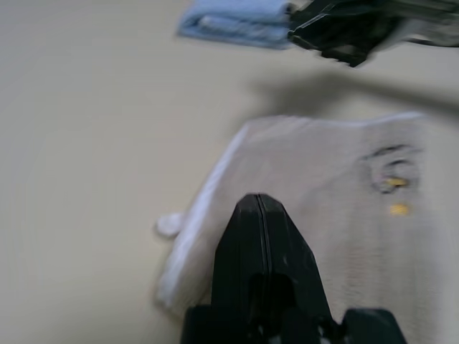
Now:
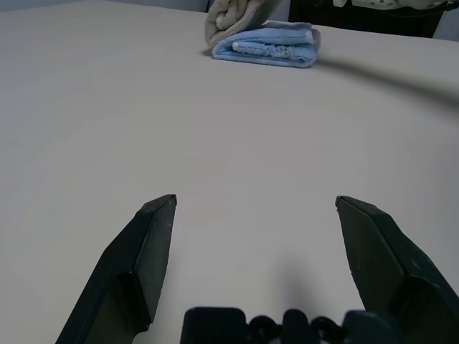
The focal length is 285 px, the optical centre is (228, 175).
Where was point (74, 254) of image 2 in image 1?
out of view
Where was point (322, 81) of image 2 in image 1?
[303, 66]
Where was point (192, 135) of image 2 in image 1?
[162, 142]
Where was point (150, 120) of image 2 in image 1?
[109, 121]
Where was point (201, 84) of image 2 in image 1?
[168, 71]
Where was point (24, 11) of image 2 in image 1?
out of view
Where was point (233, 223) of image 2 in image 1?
hidden
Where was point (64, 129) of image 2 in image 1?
out of view
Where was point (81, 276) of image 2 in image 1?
out of view
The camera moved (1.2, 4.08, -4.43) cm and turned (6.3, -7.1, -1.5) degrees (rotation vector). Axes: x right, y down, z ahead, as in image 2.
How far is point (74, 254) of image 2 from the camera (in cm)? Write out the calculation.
Match in image 1: out of view, so can't triangulate
Depth ≈ 18.4 cm
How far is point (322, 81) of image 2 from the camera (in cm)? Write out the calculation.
Match in image 1: (303, 66)
Lens distortion: small
With the camera's turn undone = (303, 66) rotated by (-6.3, 7.1, 1.5) degrees = (341, 99)
Disparity in x = 341 − 322 = 19 px
Pixels from centre = 341 − 228 = 113 px
Depth = (focal length × move right − pixels from centre × move ahead) ÷ disparity = (285 × 1.2 − 113 × (-4.43)) ÷ 19 = (342 − (-500.59)) ÷ 19 = 842.59 ÷ 19 = 44.3 cm
